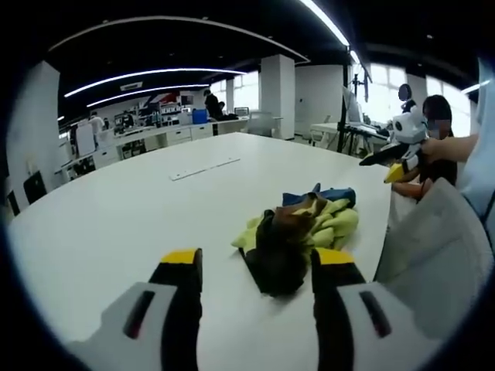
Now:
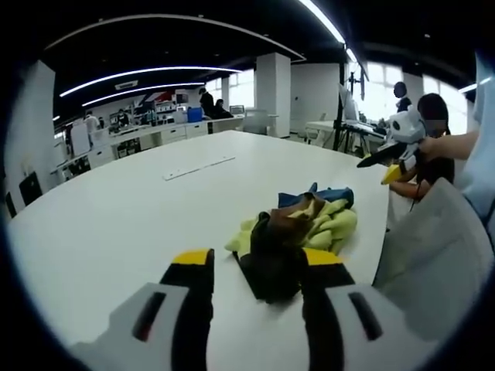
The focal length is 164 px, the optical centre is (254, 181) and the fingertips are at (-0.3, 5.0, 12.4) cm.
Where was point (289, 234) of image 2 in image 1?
[292, 231]
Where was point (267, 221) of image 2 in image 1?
[271, 218]
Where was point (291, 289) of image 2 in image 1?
[294, 284]
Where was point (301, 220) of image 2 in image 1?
[304, 217]
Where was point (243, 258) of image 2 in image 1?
[248, 253]
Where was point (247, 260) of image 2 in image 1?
[253, 256]
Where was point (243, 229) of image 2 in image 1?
[249, 227]
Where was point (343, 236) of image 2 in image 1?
[345, 233]
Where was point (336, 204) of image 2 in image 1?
[338, 203]
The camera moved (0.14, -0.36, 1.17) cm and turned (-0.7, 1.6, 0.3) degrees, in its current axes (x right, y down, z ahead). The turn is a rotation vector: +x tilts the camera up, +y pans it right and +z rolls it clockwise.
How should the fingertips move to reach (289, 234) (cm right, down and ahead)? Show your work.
In image 1: (292, 231)
Lens distortion: small
Corrected for the turn = (292, 231) rotated by (0.7, -1.6, -0.3) degrees = (287, 228)
Disparity in y = 228 - 234 = -6 px, too small to triangulate
Estimated depth ~ 18.8 cm
Right of the camera ~ 4.1 cm
Down from the camera ~ 6.5 cm
From the fingertips = (right, down, depth) - fingertips = (4.1, 6.5, 18.8) - (-0.3, 5.0, 12.4) = (4.4, 1.5, 6.4) cm
Between the fingers? no
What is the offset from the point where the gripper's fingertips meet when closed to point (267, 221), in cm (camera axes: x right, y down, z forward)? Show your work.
In image 1: (271, 218)
Lens distortion: small
Corrected for the turn = (271, 218) rotated by (0.7, -1.6, -0.3) degrees = (267, 216)
Disparity in y = 216 - 221 = -5 px, too small to triangulate
Estimated depth ~ 20.0 cm
Right of the camera = (x - centre x) * depth / focal length = (267 - 254) * 20.0 / 164 = 1.6 cm
Down from the camera = (y - centre y) * depth / focal length = (221 - 181) * 20.0 / 164 = 4.9 cm
From the fingertips = (right, down, depth) - fingertips = (1.6, 4.9, 20.0) - (-0.3, 5.0, 12.4) = (1.9, -0.1, 7.6) cm
Between the fingers? no
